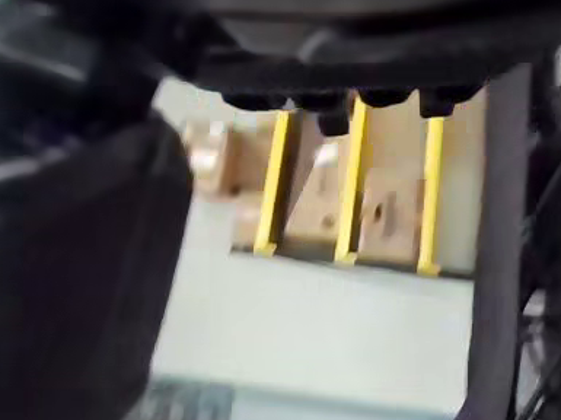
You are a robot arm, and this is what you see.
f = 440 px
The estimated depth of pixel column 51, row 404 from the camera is 0.05 meters.
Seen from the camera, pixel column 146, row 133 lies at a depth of 0.06 meters.
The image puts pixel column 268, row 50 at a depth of 0.06 meters.
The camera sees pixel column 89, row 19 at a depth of 0.05 meters.
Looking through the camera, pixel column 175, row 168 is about 0.06 meters away.
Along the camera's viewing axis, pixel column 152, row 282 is 0.06 meters out.
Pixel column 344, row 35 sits 0.06 meters from the camera.
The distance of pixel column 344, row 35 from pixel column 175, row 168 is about 0.03 meters.
